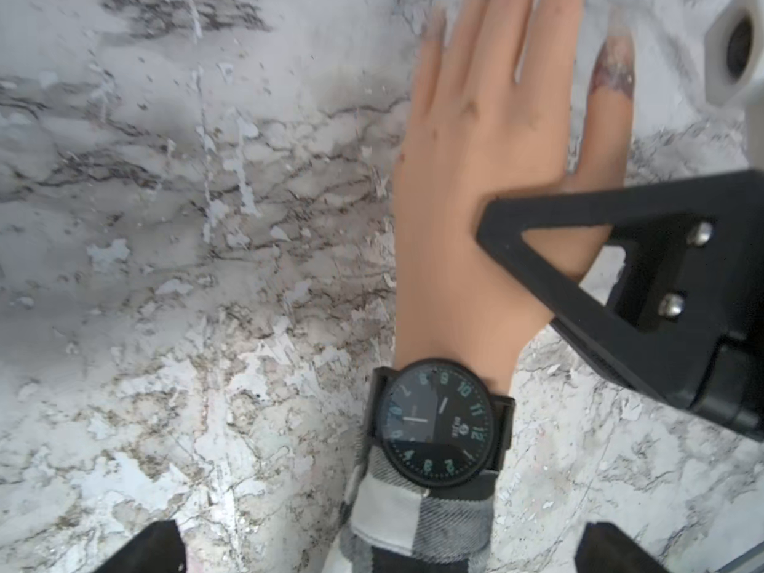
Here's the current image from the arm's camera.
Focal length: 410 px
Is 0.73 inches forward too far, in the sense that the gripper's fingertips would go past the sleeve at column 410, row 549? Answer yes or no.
no
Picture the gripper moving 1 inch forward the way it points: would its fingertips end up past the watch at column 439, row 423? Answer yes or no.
no
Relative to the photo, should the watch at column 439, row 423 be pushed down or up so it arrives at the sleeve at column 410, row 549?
down
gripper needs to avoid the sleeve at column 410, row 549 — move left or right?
left
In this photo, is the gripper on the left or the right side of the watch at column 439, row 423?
left
